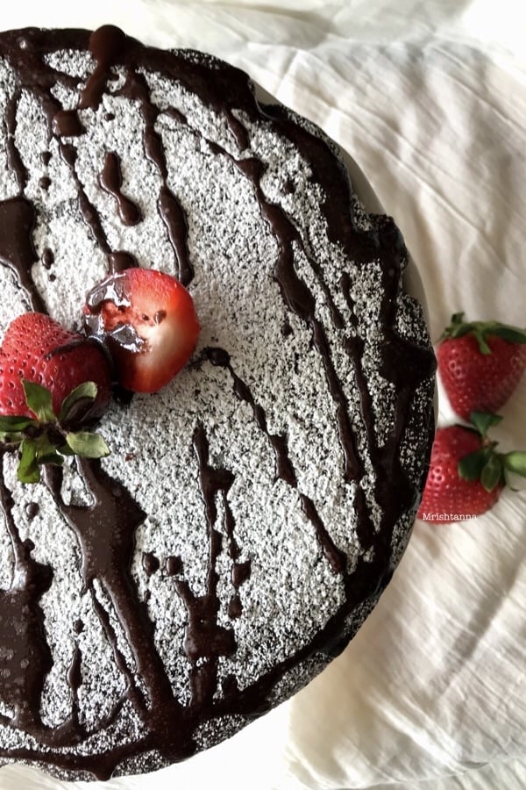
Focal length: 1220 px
**Question:** Tell me how far into the scene the surface at (x=391, y=664) sits, measured from the camera.
**Answer:** roughly 47.5 centimetres

**Question:** I wonder if the red strawberry at pixel (x=143, y=326) is further away from the camera than the surface at (x=351, y=84). Yes or no?
**Answer:** no

**Question:** Given 91 centimetres, is the surface at (x=386, y=482) nearer the camera than that? Yes or no?
**Answer:** yes

**Question:** What is the depth value of the surface at (x=31, y=198)?
**Answer:** roughly 38.6 centimetres

**Question:** How far is the red strawberry at pixel (x=143, y=326) located from the surface at (x=386, y=482)?
**Answer:** roughly 8.8 centimetres

**Question:** Please estimate how far the surface at (x=391, y=664) lies from the surface at (x=351, y=84).
**Answer:** roughly 23.3 centimetres

